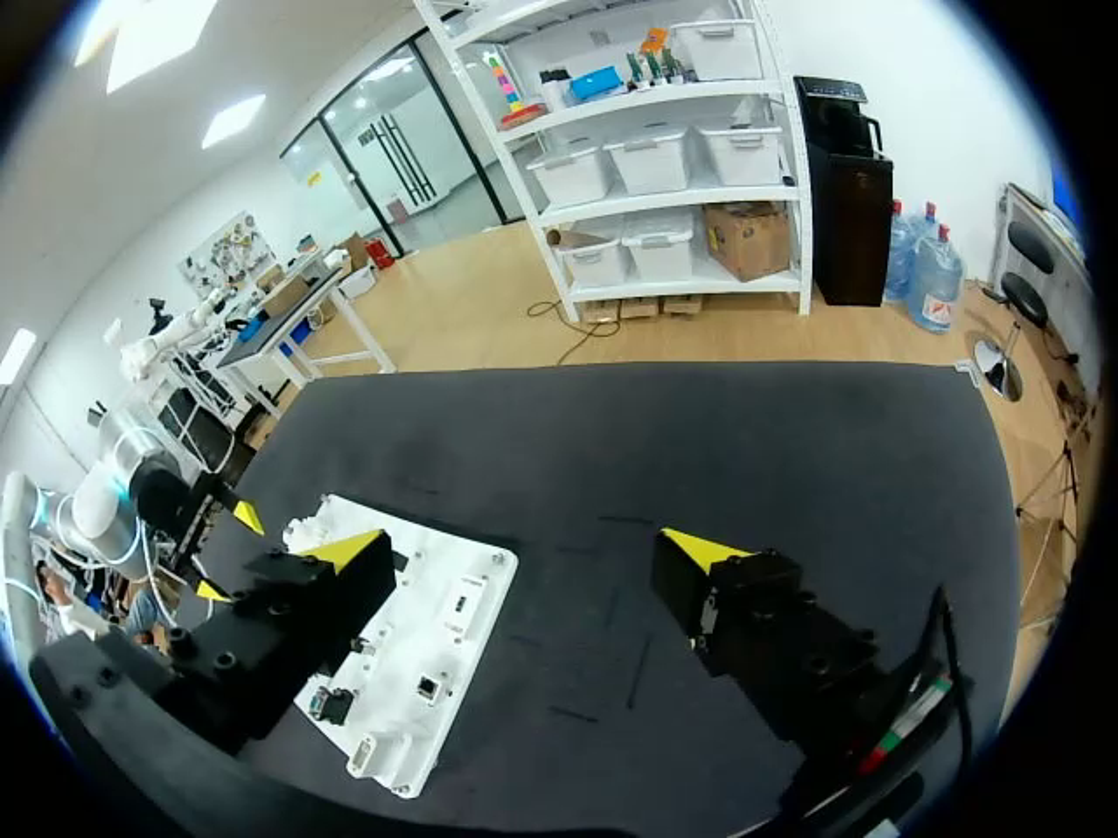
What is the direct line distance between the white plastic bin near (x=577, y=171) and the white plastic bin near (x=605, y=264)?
427 mm
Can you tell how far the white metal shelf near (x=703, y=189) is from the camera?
1033 mm
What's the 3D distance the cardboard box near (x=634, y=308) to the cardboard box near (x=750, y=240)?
600 mm
